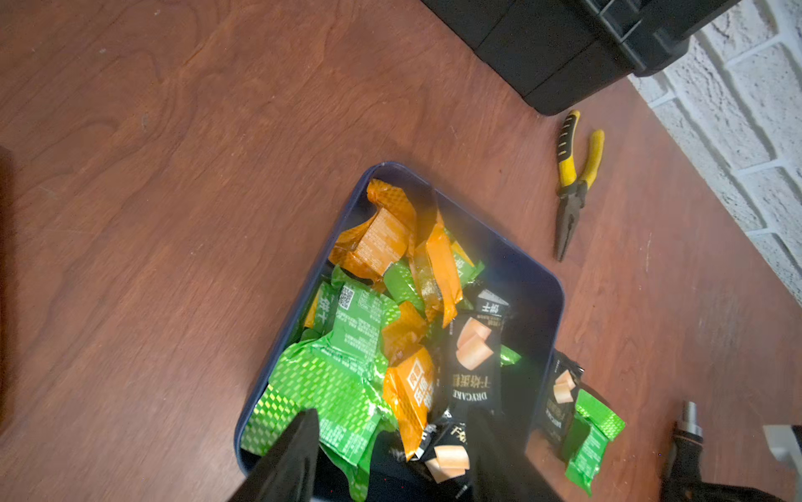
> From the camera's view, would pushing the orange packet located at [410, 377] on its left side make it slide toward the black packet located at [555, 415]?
yes
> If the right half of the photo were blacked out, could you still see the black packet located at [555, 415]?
no
